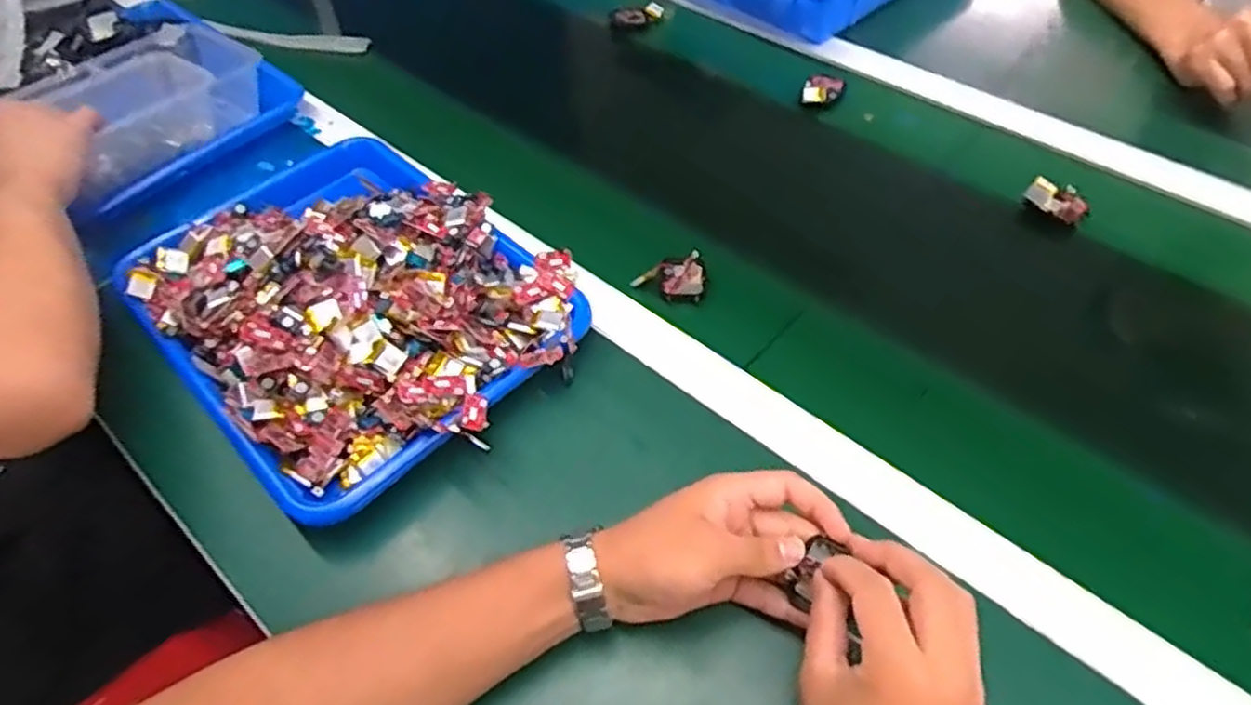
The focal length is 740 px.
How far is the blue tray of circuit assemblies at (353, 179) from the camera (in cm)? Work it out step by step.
Endpoints: (243, 463), (522, 247)
Actual span ≈ 26.8 cm
Apparent span = √((522 - 243)² + (463 - 247)²) = 353 px
Depth = focal length × actual span / apparent span = 740 × 26.8 / 353 = 56.2 cm
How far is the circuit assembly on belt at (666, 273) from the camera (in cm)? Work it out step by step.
Endpoints: (629, 284), (707, 284)
Actual span ≈ 6.3 cm
Apparent span = 707 - 629 = 78 px
Depth = focal length × actual span / apparent span = 740 × 6.3 / 78 = 59.8 cm
